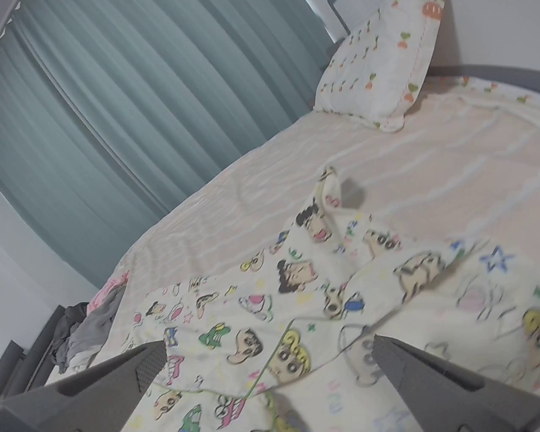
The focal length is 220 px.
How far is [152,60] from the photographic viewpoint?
1.15 m

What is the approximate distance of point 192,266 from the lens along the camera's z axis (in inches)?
18.48

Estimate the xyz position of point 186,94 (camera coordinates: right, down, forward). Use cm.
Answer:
(-53.2, -79.7, 128.1)

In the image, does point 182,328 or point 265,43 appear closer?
point 182,328

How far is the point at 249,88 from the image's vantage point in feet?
4.22

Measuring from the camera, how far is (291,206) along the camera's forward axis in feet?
1.36

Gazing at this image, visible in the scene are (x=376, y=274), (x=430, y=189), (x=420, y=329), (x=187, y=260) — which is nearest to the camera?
(x=420, y=329)

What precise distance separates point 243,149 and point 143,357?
149.8 centimetres

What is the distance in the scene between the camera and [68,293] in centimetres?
180.5

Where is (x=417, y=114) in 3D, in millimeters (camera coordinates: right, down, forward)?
(315, -221, 399)

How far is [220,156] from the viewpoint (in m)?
1.49

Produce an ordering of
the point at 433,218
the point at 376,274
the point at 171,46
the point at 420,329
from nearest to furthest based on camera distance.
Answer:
the point at 420,329 < the point at 376,274 < the point at 433,218 < the point at 171,46

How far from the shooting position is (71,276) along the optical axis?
1928mm

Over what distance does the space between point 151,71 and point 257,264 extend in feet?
5.06

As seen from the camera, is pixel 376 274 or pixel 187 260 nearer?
pixel 376 274

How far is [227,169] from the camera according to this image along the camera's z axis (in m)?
1.15

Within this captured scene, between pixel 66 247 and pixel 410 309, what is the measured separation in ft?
9.60

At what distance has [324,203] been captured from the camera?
25.6 centimetres

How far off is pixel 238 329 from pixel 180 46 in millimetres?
1584

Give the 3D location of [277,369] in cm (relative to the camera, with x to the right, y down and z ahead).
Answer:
(0.7, 12.7, 15.7)

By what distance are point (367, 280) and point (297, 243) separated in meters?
0.10

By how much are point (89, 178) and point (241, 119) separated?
1364 millimetres

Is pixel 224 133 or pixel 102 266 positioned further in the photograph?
pixel 102 266
